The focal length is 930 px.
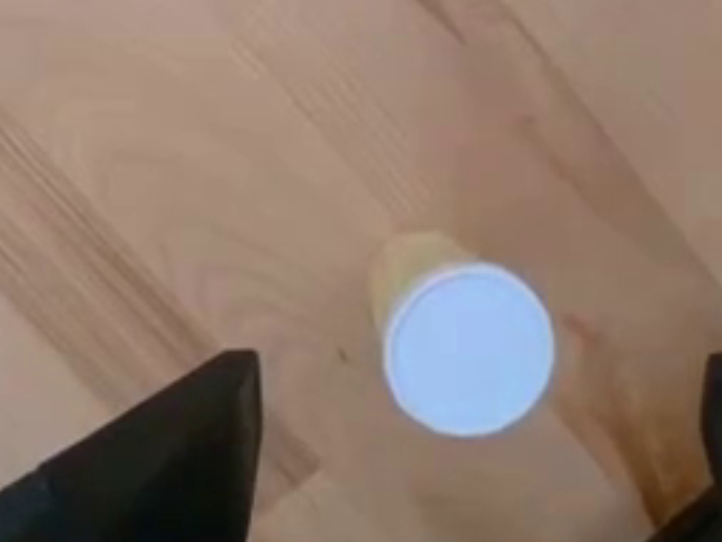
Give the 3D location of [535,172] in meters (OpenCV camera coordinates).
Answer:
(0.038, -0.021, 0.198)

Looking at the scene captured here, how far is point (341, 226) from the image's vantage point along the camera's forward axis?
197 mm

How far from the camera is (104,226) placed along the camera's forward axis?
193 mm

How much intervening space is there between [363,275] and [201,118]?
1.85 inches

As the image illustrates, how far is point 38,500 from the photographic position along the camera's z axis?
0.229ft

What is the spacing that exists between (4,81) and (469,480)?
129 millimetres

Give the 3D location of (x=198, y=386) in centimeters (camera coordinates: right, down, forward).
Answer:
(-1.6, 1.1, 9.5)

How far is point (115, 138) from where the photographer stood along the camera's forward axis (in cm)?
19.0

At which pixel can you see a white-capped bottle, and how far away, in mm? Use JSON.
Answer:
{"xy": [463, 343], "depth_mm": 134}

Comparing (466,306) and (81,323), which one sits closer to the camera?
(466,306)

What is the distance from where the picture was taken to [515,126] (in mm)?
196

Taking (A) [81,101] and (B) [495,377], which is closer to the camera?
(B) [495,377]

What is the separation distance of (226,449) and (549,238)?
4.91 inches

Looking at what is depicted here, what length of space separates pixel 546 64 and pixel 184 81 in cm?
7.6

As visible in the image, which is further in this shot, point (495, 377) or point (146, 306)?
point (146, 306)

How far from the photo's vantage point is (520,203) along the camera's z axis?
19.8 cm

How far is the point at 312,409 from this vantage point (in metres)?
0.202

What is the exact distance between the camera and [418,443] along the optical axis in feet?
0.671
